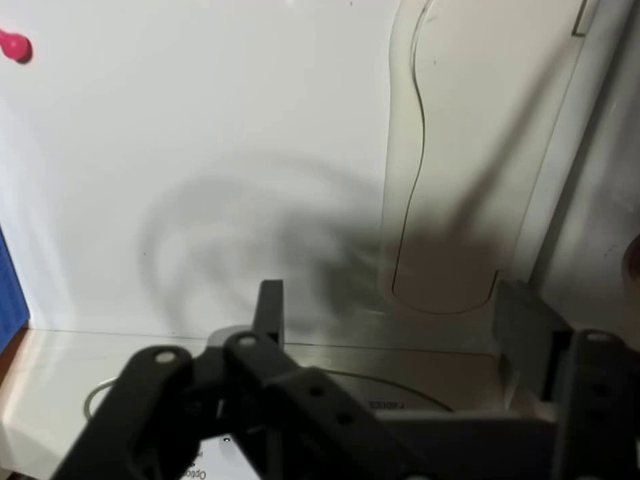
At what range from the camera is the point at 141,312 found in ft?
1.627

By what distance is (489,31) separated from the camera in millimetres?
356

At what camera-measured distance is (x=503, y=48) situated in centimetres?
36.2

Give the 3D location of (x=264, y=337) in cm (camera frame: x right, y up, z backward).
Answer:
(-1.4, -2.4, -12.2)

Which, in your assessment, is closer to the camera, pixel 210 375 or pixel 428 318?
pixel 210 375

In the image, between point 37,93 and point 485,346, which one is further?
point 485,346

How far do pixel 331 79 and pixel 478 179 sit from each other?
14.8cm

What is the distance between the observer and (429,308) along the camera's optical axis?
0.485 metres

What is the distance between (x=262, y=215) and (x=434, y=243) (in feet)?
0.509

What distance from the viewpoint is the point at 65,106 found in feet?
1.265

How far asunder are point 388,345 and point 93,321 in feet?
1.003

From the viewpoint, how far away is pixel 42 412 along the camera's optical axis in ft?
1.506

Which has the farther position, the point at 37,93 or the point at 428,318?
the point at 428,318

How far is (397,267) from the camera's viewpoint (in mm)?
461

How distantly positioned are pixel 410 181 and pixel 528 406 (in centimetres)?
26.2

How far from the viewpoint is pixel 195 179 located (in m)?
0.418

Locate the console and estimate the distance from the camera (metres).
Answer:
[392,382], 0.495 metres

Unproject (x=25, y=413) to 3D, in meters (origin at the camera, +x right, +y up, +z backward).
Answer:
(-0.278, -0.164, -0.458)
